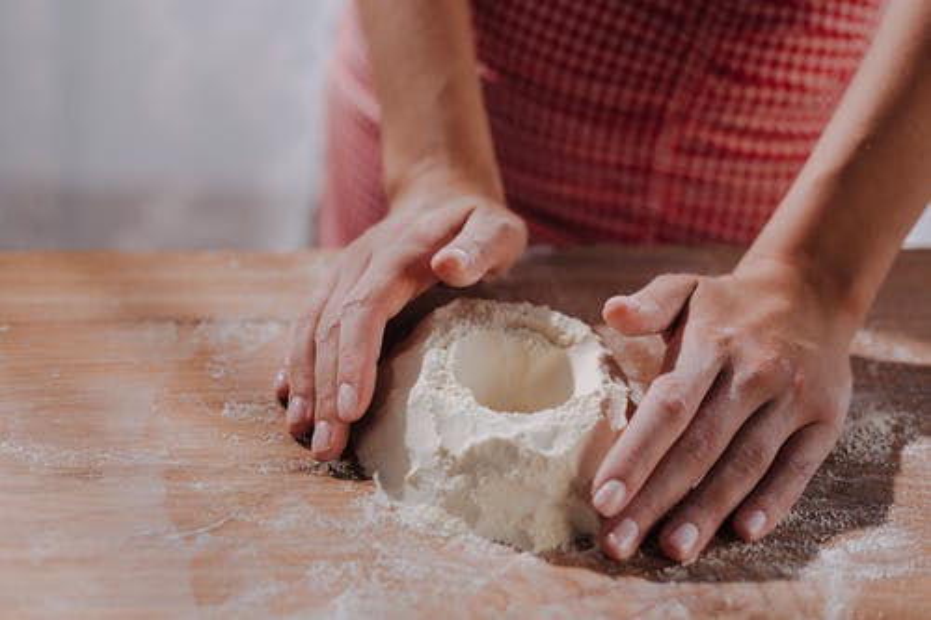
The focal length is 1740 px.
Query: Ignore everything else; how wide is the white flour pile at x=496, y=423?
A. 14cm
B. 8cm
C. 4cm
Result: A
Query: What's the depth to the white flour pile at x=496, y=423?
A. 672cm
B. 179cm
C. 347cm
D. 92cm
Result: D
